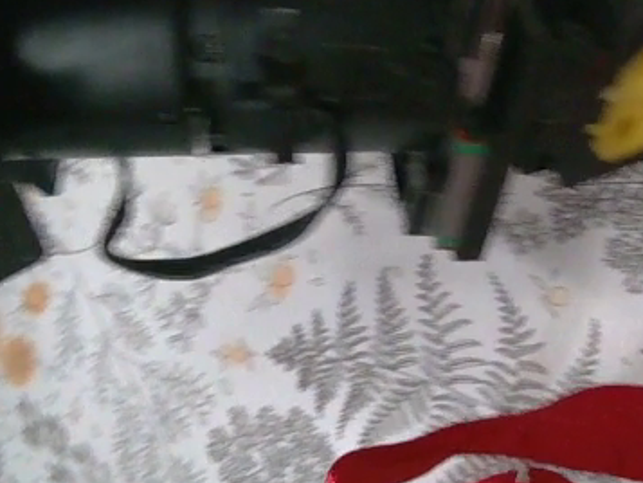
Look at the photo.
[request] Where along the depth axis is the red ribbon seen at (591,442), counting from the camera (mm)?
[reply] About 252 mm from the camera.
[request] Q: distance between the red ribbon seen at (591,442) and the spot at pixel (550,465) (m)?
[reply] Straight line: 0.018 m.
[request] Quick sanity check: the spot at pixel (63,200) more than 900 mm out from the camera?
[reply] no
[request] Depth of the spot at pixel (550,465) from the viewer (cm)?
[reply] About 26.0 cm.
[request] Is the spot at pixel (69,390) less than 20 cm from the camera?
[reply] no
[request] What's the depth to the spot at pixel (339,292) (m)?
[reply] It's about 0.315 m away.
